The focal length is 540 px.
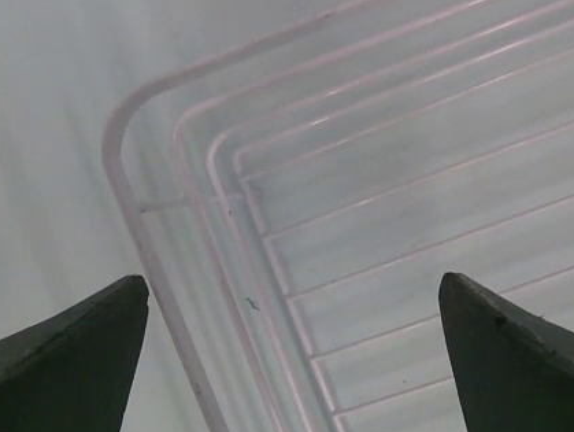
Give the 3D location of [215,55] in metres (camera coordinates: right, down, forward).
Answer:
(-0.035, -0.078, 0.262)

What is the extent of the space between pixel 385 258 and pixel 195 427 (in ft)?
0.428

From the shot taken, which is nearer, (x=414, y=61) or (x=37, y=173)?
(x=414, y=61)

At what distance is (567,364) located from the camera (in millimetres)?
80

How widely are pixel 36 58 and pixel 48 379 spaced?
224 mm

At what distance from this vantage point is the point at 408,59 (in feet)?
0.830

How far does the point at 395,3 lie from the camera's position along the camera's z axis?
0.828ft

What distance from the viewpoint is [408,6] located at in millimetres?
252

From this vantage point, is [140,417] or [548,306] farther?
[140,417]

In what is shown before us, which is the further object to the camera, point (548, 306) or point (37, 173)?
point (37, 173)

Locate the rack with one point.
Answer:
(150, 115)

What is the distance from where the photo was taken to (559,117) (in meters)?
0.248

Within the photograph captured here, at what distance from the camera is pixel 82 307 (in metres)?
0.114

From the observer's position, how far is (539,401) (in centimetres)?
8.5

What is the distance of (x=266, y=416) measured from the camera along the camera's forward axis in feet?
0.888

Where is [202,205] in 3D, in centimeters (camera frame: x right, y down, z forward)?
(-4.2, -0.5, 26.8)

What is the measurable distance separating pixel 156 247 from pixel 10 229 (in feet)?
0.257

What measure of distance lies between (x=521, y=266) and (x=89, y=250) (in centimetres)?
21.4
